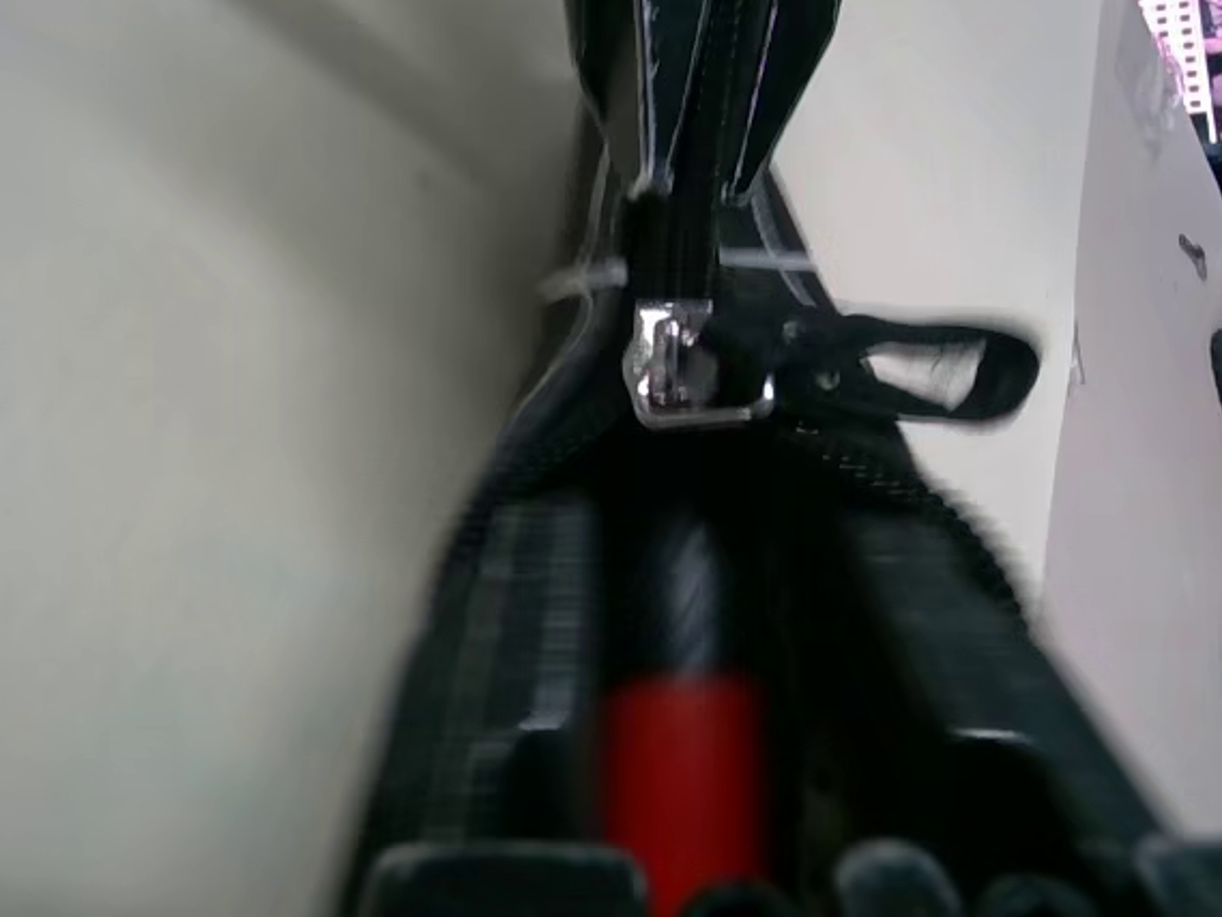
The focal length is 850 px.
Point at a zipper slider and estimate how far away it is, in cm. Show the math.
Location: (668, 368)
Edge pixels: (696, 301), (700, 428)
Span in pixels = √((700 - 696)² + (428 - 301)²) = 127 px
Real span ≈ 1.2 cm
Depth = focal length · real span / span in pixels = 850 · 1.2 / 127 = 8.0 cm
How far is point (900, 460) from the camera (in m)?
0.071
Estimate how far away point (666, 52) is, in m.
0.077
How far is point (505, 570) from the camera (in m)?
0.064
